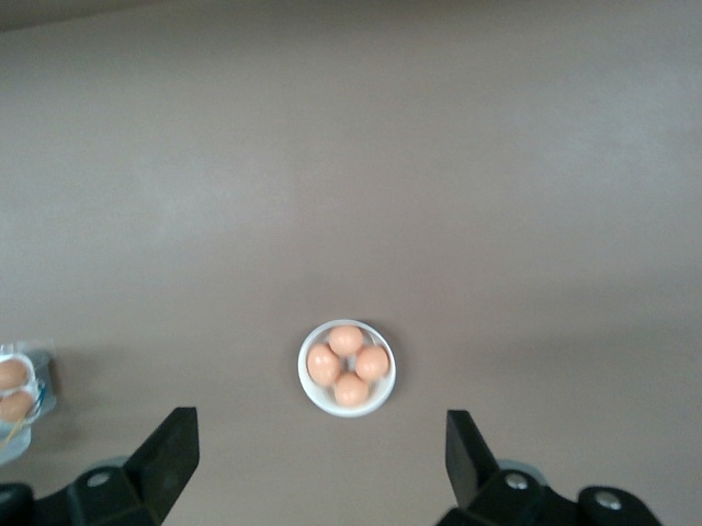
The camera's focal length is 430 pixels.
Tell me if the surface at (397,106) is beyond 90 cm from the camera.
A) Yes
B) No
B
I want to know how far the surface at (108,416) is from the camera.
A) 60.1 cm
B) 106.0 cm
A
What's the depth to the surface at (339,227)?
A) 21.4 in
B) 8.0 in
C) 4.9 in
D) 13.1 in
A
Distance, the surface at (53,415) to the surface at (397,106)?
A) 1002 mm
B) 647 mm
B
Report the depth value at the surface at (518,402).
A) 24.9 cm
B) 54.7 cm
B
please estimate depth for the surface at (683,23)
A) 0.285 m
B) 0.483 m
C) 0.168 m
B
